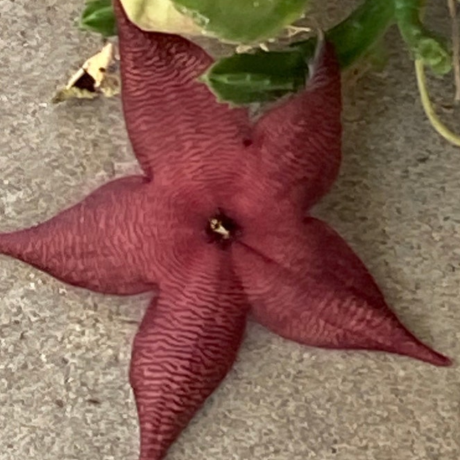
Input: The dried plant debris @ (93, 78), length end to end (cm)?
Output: Approx. 2.4 cm.
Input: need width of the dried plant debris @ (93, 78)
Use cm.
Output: Approx. 1.3 cm.
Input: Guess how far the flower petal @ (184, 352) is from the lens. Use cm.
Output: Approx. 51.2 cm.
